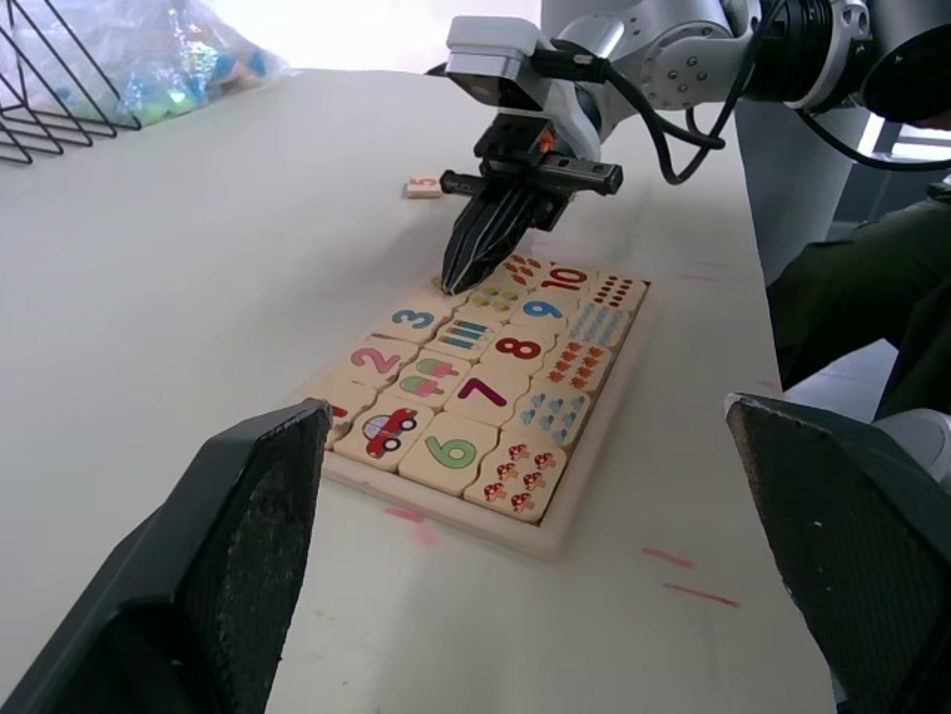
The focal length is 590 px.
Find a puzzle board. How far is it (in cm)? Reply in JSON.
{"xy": [477, 400], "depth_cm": 24.6}
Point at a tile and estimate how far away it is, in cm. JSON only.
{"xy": [450, 449], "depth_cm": 22.3}
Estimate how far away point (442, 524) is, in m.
0.200
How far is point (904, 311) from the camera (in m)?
0.773
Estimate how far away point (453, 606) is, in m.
0.176
